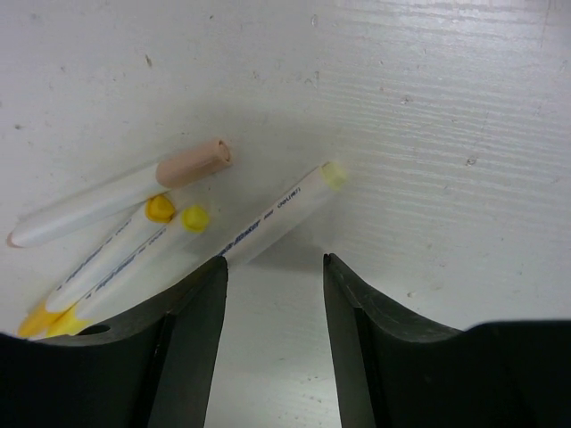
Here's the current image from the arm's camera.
Question: How far does the TCP still need to travel forward to reach the level of the pink cap located at column 191, row 165? (Unit: meters) Just the number.
Answer: 0.024

Question: Left/right offset of the pink cap located at column 191, row 165 with respect to the end effector? (Unit: meters) Just the number. Positive means left.
Answer: 0.033

Question: How far off are the gripper fingertips from the yellow-capped marker located at column 102, row 303? (Unit: meters) Just the number.
Answer: 0.102

